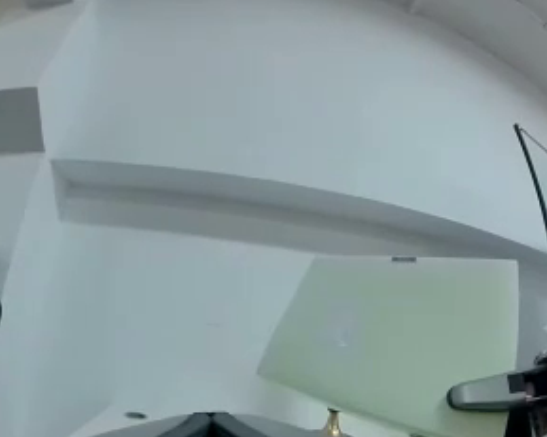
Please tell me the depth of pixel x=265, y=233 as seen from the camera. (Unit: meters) Around 1.021 m
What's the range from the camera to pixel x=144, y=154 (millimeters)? Around 844 mm
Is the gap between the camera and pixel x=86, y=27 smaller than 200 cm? Yes
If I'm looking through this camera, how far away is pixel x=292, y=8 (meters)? Around 1.434 m
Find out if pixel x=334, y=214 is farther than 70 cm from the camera Yes
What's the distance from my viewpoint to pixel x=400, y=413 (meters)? Around 0.270 m
